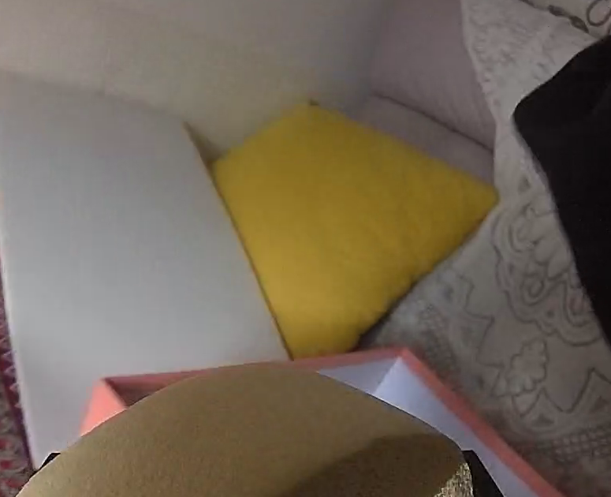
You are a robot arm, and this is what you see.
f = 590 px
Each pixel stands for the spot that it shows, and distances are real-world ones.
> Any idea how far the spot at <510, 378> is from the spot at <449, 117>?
37.0 centimetres
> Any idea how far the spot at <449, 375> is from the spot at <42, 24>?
66.9 centimetres
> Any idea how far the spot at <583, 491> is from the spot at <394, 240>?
37.3 centimetres
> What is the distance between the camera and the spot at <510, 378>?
65.8 centimetres
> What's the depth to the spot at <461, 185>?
73.3 centimetres
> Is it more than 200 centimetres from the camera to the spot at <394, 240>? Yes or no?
no
